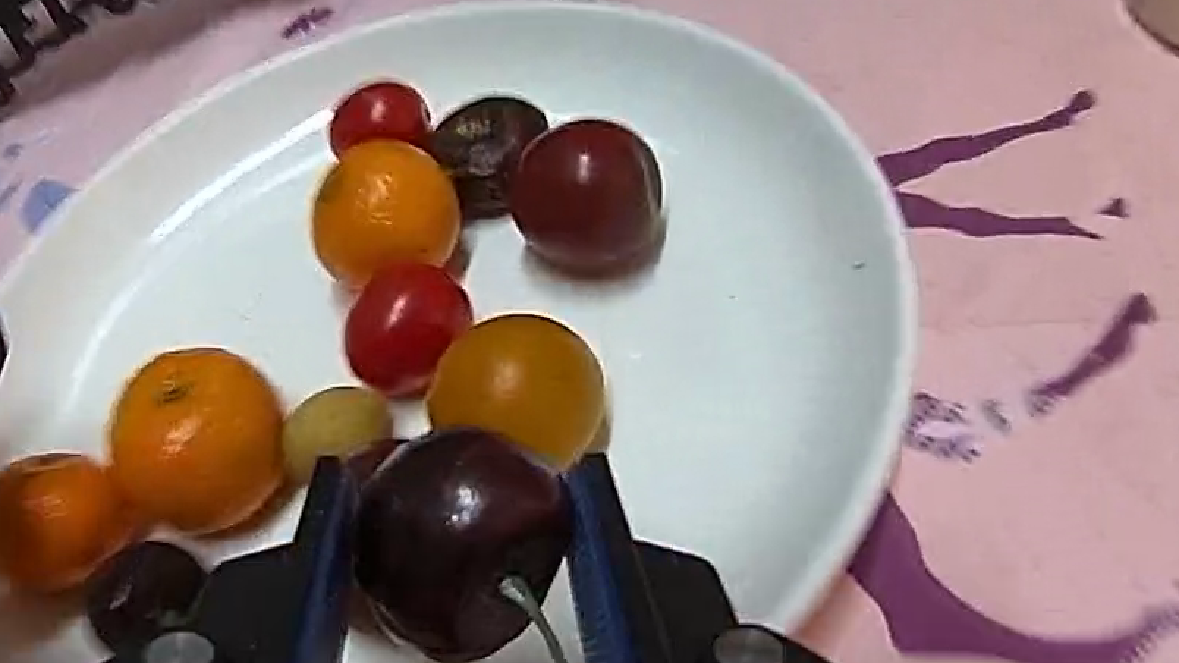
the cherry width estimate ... 1.1 inches
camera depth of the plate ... 8.9 inches
